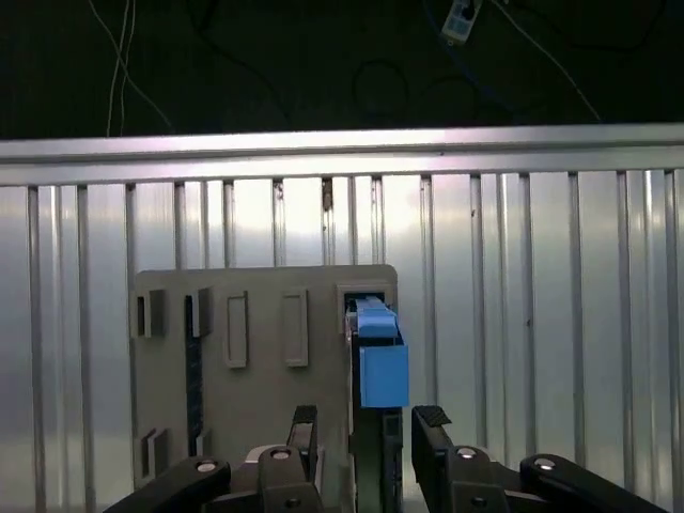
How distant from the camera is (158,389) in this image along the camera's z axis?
0.334 m

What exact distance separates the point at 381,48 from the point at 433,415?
3.902 feet

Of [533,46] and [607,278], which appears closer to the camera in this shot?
[607,278]

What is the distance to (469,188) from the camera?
34.2 cm

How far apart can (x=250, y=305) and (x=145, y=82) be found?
1.089 m

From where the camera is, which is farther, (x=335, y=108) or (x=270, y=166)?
(x=335, y=108)

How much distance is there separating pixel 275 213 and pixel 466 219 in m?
0.155

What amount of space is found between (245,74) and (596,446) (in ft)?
3.768

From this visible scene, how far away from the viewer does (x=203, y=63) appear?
3.799 ft

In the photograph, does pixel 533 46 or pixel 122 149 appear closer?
pixel 122 149

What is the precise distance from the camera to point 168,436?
33.2 cm

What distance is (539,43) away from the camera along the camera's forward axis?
3.752ft

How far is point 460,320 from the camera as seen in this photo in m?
0.340

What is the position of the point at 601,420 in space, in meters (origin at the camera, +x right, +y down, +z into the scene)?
(0.211, 0.128, 0.338)

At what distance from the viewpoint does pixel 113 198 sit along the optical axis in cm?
34.3

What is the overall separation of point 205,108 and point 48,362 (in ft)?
3.163

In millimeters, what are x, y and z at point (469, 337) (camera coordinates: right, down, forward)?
(104, 61, 340)

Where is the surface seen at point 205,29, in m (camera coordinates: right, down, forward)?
(-0.368, -0.639, 1.158)

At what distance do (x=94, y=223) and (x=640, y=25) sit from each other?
143.0 cm

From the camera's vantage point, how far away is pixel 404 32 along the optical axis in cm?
114.6

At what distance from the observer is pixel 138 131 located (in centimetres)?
115.8
